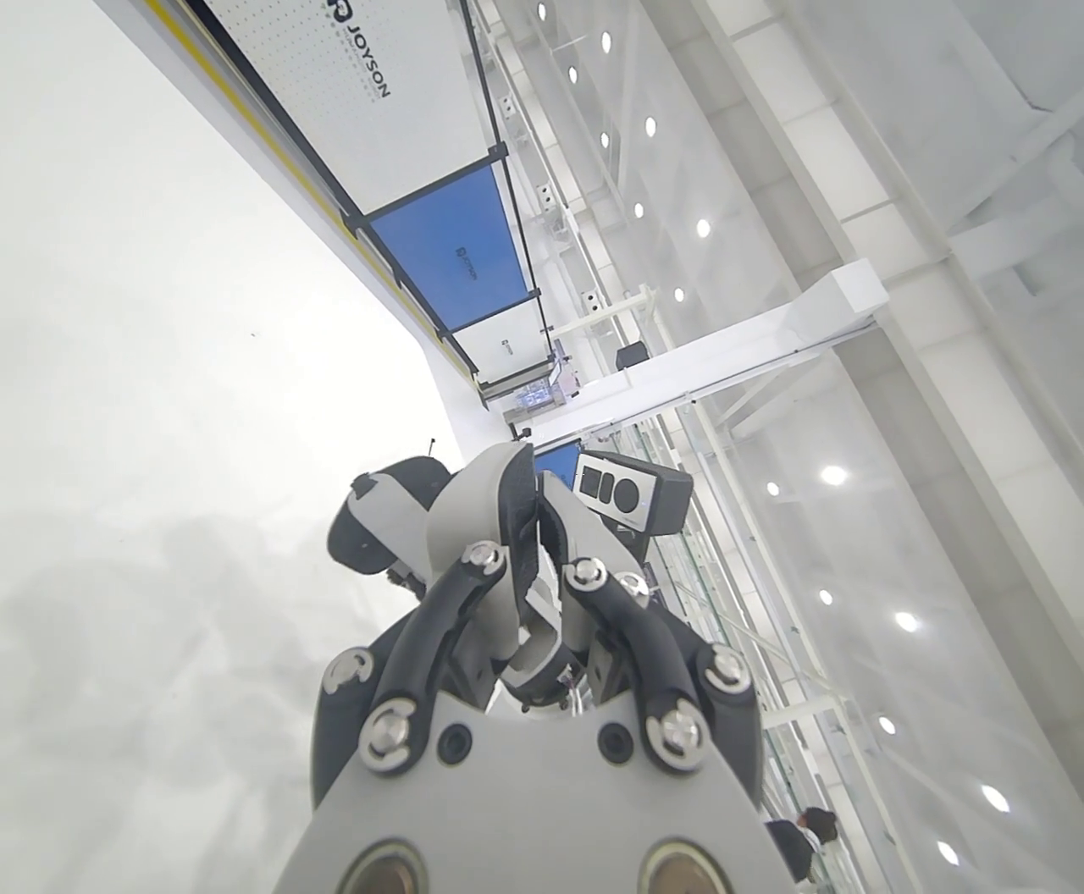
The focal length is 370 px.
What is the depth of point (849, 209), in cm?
281.3
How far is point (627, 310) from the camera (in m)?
4.693
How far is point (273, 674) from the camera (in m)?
0.197
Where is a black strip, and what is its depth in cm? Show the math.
Position in the image: (498, 150)
Opposite edges: (371, 220), (506, 148)
Span in pixels = √((506 − 371)² + (220 − 148)²) = 153 px
Real span ≈ 70.1 cm
Depth = focal length × real span / span in pixels = 370 × 70.1 / 153 = 169.5 cm
